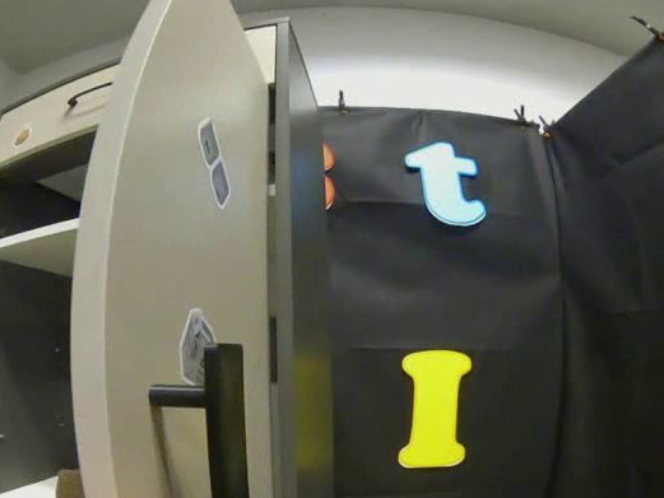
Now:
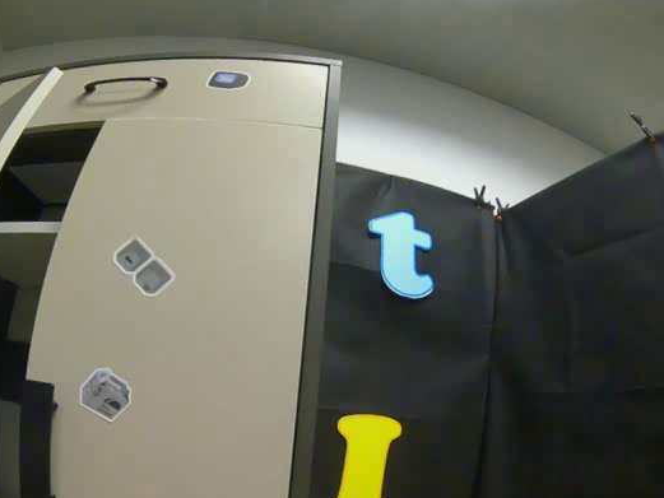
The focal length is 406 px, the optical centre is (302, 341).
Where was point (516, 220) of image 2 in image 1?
[564, 135]
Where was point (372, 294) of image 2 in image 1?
[420, 227]
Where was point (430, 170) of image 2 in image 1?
[465, 98]
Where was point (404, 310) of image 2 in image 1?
[457, 239]
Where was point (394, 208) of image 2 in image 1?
[430, 140]
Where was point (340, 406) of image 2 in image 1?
[403, 345]
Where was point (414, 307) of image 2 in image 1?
[468, 235]
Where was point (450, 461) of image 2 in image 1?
[531, 394]
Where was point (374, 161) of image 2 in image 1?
[402, 99]
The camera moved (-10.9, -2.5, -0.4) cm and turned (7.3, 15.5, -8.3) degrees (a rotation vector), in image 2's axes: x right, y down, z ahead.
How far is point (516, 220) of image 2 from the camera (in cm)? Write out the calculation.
Match in image 1: (564, 135)
Lens distortion: too large to triangulate
Estimated depth ≈ 109.3 cm
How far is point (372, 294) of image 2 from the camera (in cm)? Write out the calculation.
Match in image 1: (420, 227)
Lens distortion: too large to triangulate
Estimated depth ≈ 100.7 cm
